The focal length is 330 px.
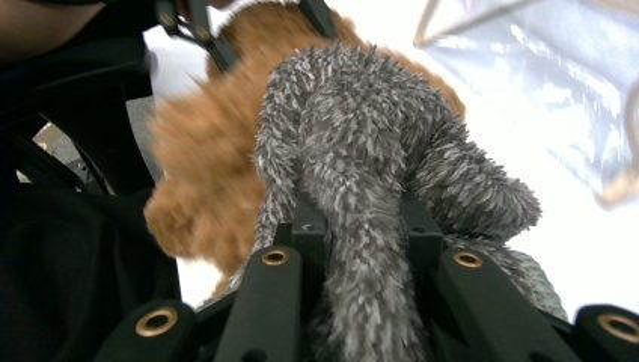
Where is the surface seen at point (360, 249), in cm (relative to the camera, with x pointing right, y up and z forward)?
(0.9, -1.5, 7.2)

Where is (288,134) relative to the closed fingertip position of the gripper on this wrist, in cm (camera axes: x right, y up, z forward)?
(-1.9, 2.2, 0.1)

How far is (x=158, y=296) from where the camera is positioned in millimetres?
311

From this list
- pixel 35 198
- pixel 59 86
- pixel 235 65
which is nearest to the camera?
pixel 235 65

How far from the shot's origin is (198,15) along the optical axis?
0.688ft

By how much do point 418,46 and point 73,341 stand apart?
1.379 ft

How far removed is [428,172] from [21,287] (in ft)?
1.053

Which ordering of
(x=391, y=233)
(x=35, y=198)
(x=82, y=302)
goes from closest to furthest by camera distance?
1. (x=391, y=233)
2. (x=82, y=302)
3. (x=35, y=198)

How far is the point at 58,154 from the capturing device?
4.505 ft

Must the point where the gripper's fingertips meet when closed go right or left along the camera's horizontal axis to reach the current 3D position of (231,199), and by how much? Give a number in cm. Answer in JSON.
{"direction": "left", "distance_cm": 5.5}

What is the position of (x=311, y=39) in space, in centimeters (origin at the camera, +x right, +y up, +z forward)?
(-0.5, 9.7, 22.6)

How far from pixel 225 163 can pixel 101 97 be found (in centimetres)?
35.8

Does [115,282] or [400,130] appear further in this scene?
[115,282]

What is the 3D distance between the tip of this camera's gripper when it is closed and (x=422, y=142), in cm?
3.3

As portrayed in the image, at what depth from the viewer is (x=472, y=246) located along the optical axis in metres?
0.093

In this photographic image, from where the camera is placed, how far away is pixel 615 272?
19.5 cm

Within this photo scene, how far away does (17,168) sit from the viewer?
1.132m

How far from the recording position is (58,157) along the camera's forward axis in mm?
1360

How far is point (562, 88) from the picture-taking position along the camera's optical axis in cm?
29.4

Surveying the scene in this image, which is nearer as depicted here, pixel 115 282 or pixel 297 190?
pixel 297 190

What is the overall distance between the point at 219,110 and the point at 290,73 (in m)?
0.064

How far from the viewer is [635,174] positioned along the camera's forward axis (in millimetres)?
205

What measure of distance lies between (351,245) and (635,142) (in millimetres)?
293

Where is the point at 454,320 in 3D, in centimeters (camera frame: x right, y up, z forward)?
(2.5, -2.6, 6.1)

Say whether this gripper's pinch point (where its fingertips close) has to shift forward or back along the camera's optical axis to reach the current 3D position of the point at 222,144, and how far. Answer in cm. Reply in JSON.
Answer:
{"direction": "forward", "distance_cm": 6.3}

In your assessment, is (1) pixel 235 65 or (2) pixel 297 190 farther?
(1) pixel 235 65
